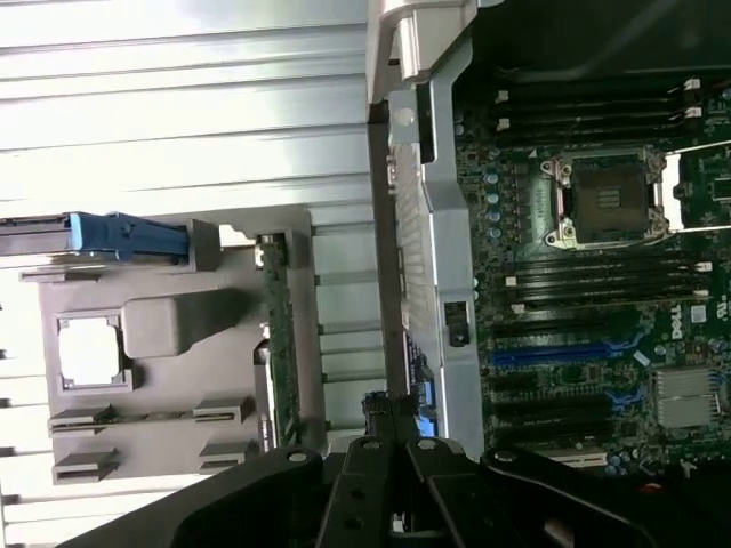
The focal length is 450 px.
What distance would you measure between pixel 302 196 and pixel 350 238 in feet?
0.167

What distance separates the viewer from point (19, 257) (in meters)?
0.208

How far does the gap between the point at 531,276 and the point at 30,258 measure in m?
0.316

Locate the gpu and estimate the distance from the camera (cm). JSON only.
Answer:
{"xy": [279, 343], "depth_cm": 29.5}

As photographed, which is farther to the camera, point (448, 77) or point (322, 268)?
point (322, 268)

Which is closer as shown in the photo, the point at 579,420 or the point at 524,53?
the point at 524,53

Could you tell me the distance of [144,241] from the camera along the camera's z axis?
254 millimetres

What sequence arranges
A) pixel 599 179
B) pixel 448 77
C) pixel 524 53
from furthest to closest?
pixel 599 179, pixel 524 53, pixel 448 77

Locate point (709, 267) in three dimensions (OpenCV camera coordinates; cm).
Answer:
(25.8, -0.9, 33.2)

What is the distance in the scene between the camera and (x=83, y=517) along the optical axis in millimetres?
373

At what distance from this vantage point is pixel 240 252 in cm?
35.7

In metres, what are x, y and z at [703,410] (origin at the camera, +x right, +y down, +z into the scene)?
(0.264, 0.102, 0.346)

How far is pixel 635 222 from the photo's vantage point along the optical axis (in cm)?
34.6

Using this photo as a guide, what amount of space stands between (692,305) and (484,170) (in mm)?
197

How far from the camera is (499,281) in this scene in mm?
343

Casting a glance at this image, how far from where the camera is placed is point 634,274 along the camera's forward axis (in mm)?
346

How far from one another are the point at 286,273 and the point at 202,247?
0.217 feet

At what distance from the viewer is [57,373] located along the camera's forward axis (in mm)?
356
